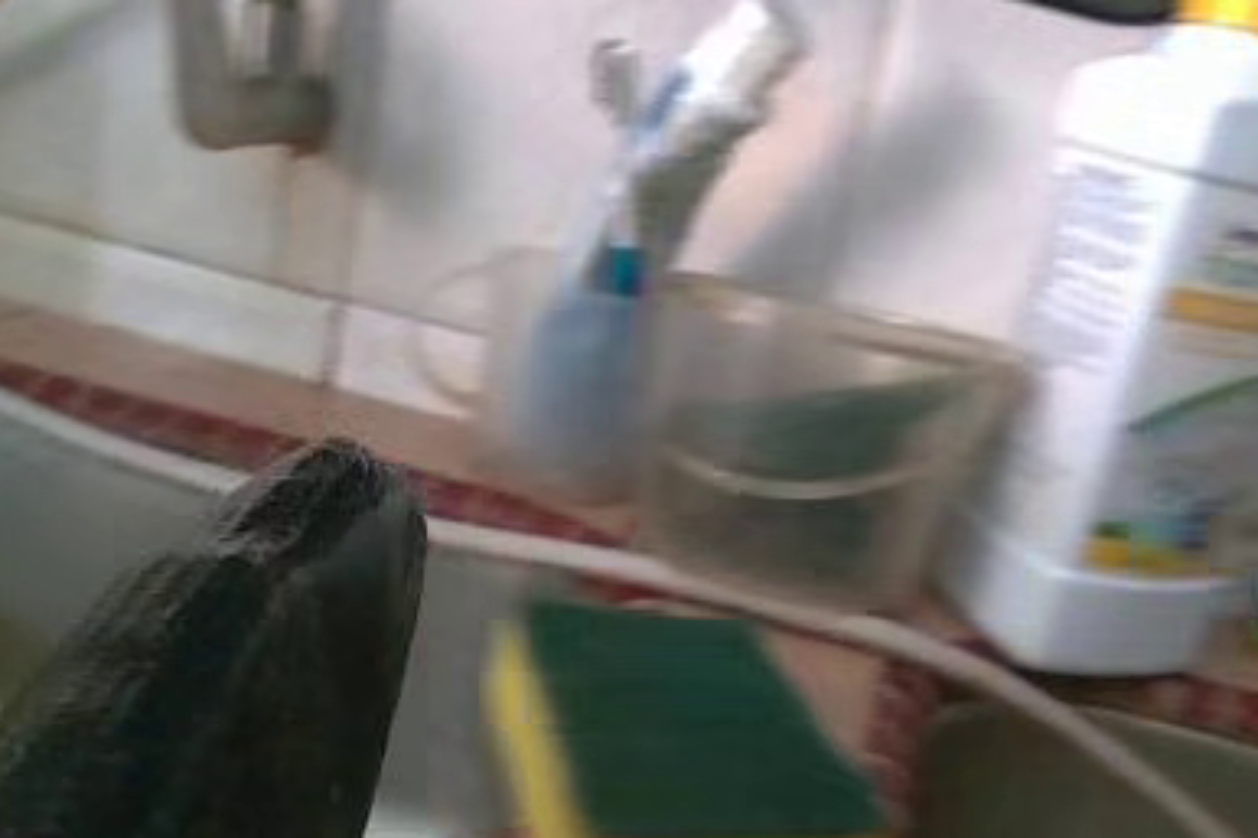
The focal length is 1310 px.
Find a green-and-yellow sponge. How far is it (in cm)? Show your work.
Pixel: (692, 807)
Opposite edges: (510, 771), (858, 771)
Apparent size = 858 - 510 = 348 px
Real size ≈ 7.9 cm
Depth = focal length · real size / apparent size = 1310 · 7.9 / 348 = 29.7 cm
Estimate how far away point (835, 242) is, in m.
0.494
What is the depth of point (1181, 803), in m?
0.408
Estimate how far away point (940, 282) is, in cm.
49.1
